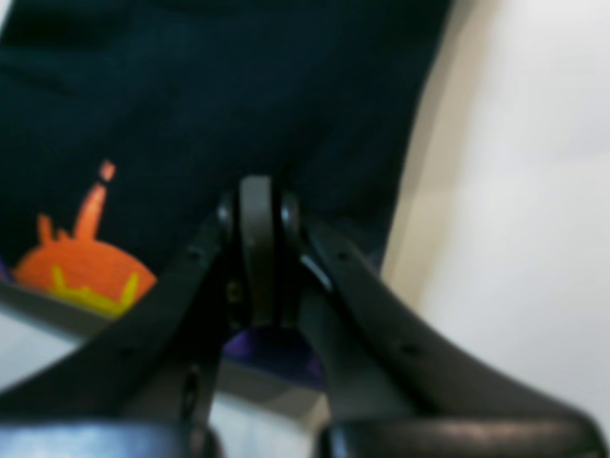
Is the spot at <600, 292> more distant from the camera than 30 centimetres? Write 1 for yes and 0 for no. 0
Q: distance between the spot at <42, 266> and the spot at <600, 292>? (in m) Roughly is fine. 0.22
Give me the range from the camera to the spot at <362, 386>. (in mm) 65
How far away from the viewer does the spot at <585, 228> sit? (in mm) 151
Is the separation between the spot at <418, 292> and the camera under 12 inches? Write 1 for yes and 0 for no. 1
